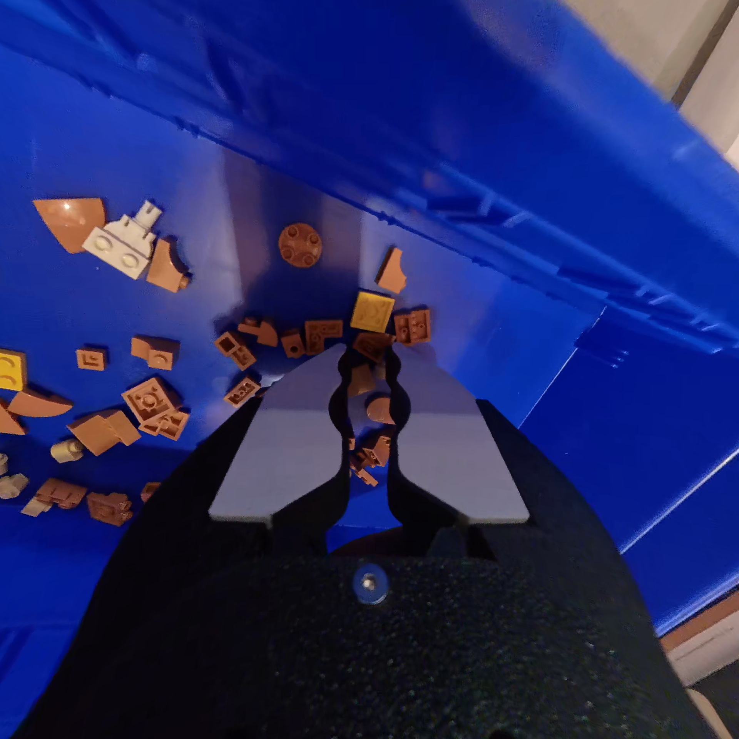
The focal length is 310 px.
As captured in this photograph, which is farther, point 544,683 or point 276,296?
point 276,296

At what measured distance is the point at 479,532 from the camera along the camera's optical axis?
0.062m

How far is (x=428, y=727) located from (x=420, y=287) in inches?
5.08

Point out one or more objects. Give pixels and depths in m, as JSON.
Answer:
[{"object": "bin floor", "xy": [460, 360], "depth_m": 0.162}]

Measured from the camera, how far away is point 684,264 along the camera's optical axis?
5.1 centimetres

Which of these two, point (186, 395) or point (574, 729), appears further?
point (186, 395)

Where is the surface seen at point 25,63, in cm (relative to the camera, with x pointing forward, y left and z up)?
(8.3, 9.3, 8.2)

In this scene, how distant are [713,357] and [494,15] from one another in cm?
16.5

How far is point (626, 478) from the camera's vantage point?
142 mm

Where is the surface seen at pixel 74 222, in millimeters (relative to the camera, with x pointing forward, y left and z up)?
(99, 95, 47)

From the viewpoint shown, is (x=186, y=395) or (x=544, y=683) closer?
(x=544, y=683)

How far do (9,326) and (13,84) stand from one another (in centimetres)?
7.6

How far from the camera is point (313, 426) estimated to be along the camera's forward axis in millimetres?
84

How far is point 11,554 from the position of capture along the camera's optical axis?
0.443 feet

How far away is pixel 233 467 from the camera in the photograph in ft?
0.238

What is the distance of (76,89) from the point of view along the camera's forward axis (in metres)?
0.088

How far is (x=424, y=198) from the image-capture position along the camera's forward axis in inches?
2.72

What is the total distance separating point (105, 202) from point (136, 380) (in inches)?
2.70
